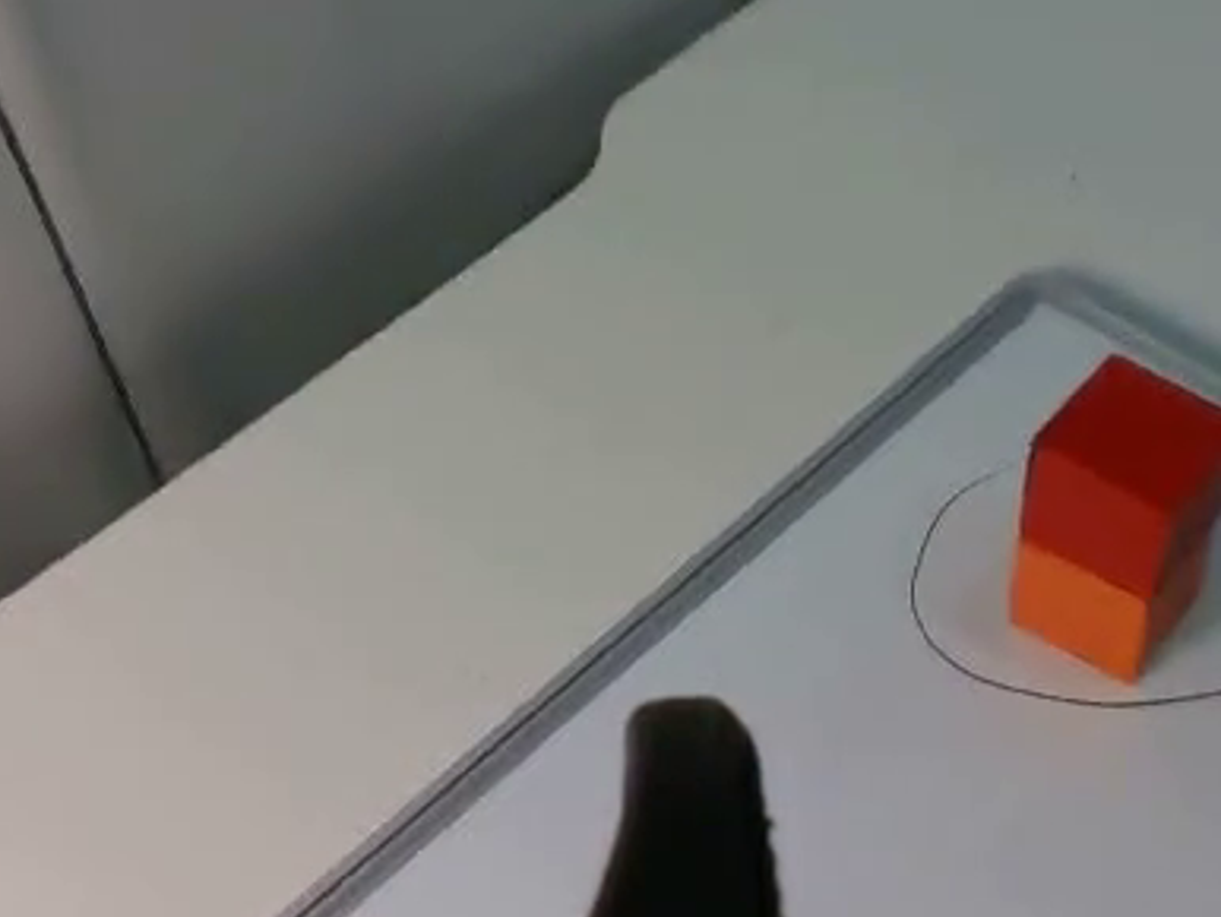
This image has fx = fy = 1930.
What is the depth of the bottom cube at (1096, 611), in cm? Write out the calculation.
Physical size ~ 5.8 cm
Endpoints: (1010, 610), (1181, 613)
Size in pixels = sqrt((1181 - 1010)**2 + (613 - 610)**2) = 171 px
Distance from the camera = focal length * physical size / size in pixels = 1930 * 5.8 / 171 = 65.5 cm
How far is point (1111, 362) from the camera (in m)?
0.665
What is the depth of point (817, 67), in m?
0.945
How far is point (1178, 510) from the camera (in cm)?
62.7
